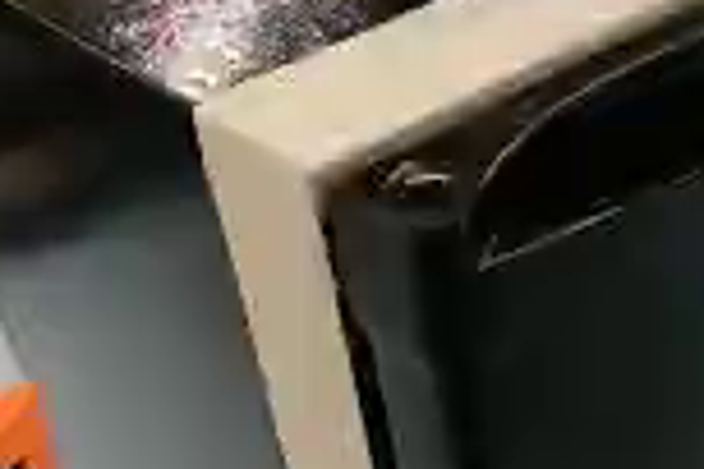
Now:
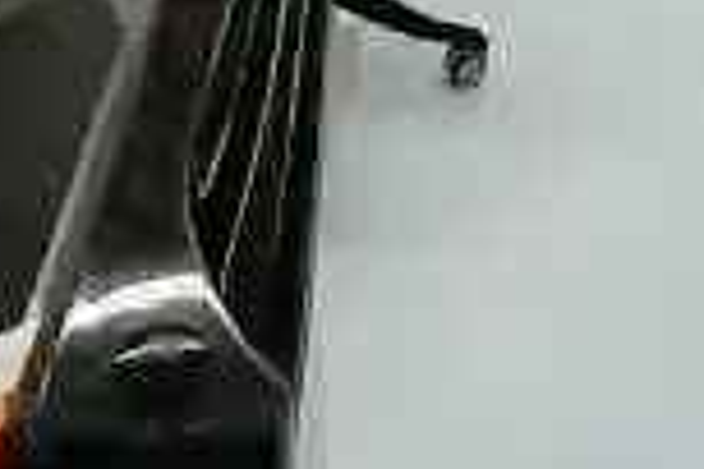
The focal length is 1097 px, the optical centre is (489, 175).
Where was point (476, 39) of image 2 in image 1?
out of view
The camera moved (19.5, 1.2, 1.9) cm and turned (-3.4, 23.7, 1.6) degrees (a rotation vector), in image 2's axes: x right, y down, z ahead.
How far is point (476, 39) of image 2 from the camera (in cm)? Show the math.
Same point in image 1: out of view, so can't triangulate
Depth: about 183.0 cm
